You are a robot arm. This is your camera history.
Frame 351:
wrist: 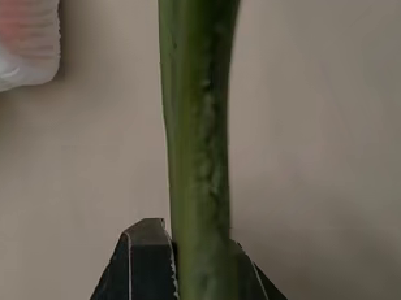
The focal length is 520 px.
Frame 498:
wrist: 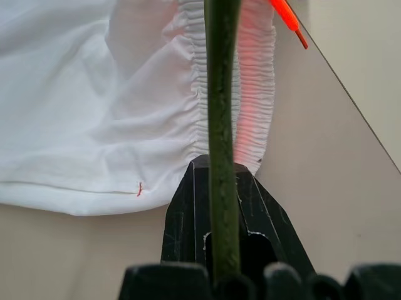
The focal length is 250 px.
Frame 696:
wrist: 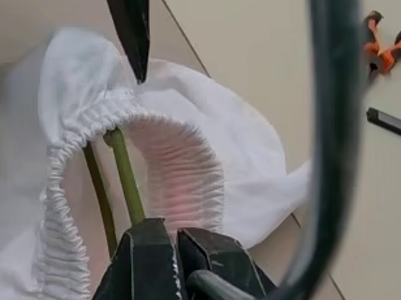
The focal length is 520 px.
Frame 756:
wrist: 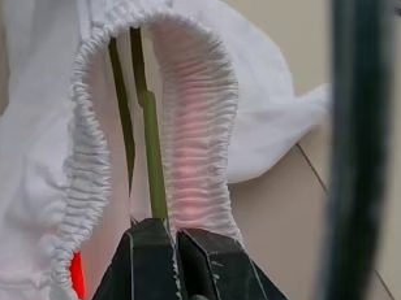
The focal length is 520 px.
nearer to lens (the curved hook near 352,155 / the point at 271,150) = the curved hook near 352,155
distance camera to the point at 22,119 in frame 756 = 20.1 cm
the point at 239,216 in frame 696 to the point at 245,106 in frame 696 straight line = 11.9 cm
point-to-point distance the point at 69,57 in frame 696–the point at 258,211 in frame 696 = 12.5 cm
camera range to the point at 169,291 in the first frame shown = 6.7 cm
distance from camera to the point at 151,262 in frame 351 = 7.2 cm
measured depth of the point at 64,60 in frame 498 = 20.2 cm
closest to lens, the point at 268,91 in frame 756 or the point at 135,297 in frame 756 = the point at 135,297 in frame 756
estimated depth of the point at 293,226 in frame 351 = 12.3 cm
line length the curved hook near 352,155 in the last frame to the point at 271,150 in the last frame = 26.6 cm
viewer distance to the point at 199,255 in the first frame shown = 6.0 cm
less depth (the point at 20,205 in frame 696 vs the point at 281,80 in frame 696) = the point at 20,205 in frame 696
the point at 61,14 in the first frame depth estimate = 14.5 cm
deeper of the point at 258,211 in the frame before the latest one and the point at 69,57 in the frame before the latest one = the point at 258,211 in the frame before the latest one
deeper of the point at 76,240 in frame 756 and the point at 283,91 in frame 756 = the point at 283,91 in frame 756
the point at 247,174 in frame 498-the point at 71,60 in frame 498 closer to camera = the point at 247,174 in frame 498
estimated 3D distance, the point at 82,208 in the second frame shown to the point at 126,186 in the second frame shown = 3.8 cm
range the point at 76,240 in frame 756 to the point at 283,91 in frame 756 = 24.0 cm
